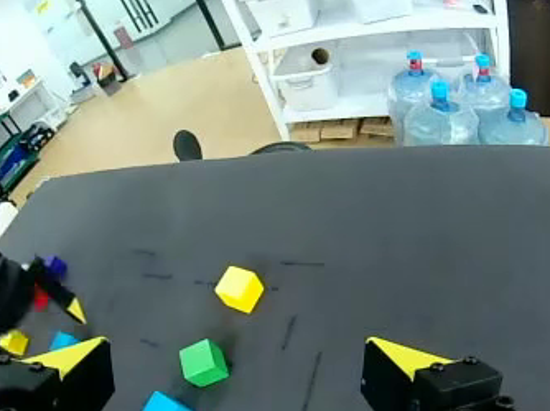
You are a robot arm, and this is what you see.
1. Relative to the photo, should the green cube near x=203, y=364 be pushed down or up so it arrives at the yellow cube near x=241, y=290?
up
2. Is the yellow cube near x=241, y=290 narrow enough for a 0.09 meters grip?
yes
